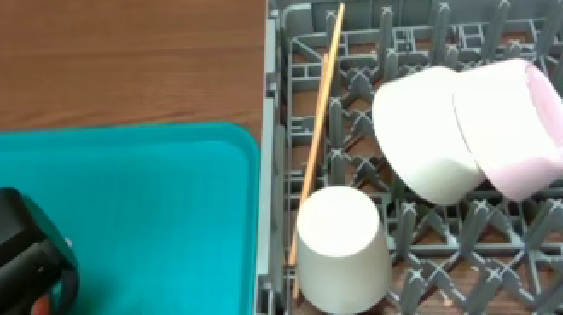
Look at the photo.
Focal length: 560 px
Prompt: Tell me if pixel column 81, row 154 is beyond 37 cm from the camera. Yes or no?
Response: Yes.

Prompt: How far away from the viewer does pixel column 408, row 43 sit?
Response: Roughly 61.2 cm.

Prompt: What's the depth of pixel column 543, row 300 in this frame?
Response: Roughly 44.6 cm.

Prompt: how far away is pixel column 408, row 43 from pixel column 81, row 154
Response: Roughly 37.7 cm.

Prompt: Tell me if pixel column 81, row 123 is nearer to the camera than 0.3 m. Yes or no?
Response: No.

